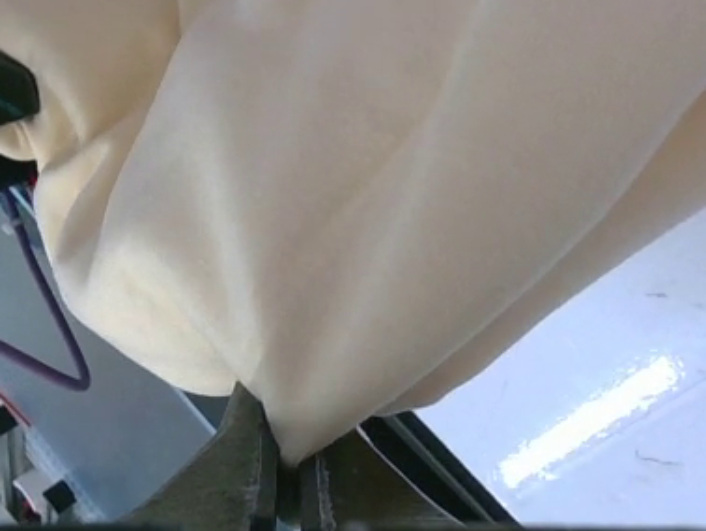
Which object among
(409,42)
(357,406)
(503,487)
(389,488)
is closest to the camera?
(389,488)

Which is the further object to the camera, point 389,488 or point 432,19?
point 432,19

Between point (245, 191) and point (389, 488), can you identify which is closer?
point (389, 488)

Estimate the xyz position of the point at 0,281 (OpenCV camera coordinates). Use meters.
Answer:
(-0.291, 0.013, 0.583)

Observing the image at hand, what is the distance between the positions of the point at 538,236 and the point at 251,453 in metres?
0.06

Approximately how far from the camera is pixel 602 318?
0.23m

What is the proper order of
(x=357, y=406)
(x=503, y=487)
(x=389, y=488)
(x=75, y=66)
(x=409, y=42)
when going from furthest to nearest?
(x=503, y=487)
(x=75, y=66)
(x=409, y=42)
(x=357, y=406)
(x=389, y=488)

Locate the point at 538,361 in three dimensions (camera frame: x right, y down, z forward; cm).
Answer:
(6.2, 3.2, 25.0)

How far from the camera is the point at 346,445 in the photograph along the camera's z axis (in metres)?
0.10

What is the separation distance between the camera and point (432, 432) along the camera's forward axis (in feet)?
1.02

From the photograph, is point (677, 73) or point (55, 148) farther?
point (55, 148)

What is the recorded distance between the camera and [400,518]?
3.04 inches

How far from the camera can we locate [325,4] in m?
0.16

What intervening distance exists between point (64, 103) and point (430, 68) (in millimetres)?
104

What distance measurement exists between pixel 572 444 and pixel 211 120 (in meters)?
0.18

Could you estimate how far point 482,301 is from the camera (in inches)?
4.79

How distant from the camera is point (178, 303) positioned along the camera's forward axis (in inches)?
5.72

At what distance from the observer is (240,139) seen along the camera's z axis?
14.5cm

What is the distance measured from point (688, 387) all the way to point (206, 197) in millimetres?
154

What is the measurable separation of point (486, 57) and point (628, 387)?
0.461 feet

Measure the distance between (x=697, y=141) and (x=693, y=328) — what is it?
0.204ft

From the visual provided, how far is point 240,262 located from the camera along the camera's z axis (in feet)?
0.44

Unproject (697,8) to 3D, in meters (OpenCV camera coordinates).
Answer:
(0.057, -0.043, 0.126)
